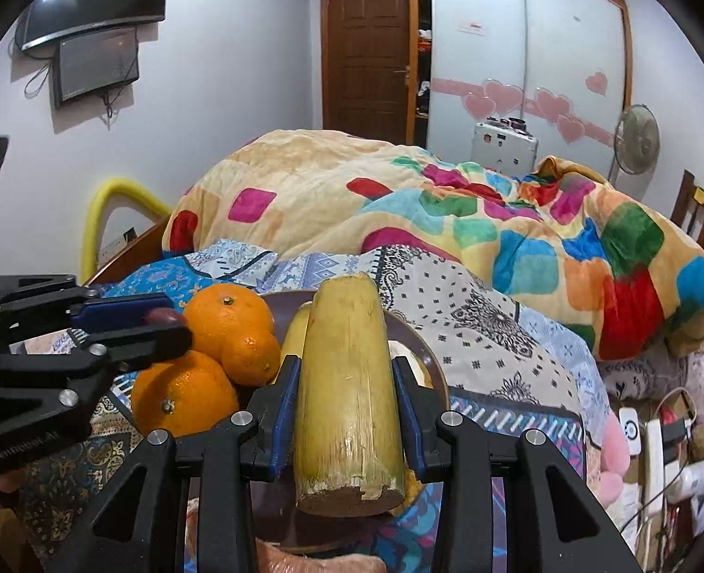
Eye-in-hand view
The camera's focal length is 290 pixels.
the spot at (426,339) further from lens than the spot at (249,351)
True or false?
True
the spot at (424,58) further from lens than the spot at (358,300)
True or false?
True
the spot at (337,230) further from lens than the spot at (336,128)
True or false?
False
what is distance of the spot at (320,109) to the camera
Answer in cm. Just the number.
234.2
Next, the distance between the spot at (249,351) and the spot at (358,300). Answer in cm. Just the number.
6.4
